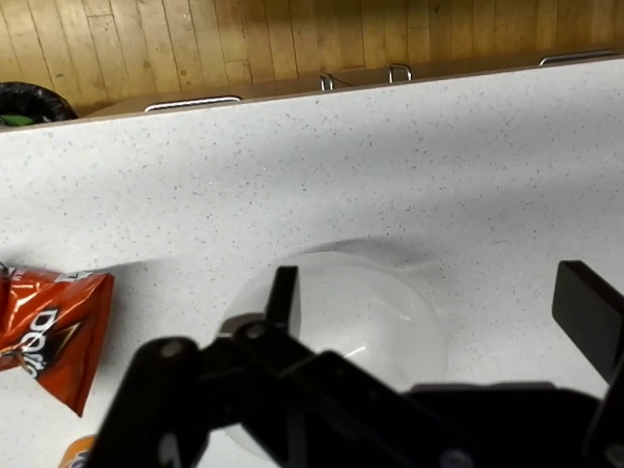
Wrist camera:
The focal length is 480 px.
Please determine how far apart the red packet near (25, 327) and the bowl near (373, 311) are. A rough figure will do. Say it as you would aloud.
Two hundred eighty-three millimetres.
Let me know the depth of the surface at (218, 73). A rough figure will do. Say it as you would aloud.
One thousand two hundred forty-four millimetres.
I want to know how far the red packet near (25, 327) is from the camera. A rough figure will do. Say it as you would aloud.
Three hundred seventy-one millimetres.
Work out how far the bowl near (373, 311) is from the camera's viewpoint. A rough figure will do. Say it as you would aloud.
Four hundred forty-five millimetres.
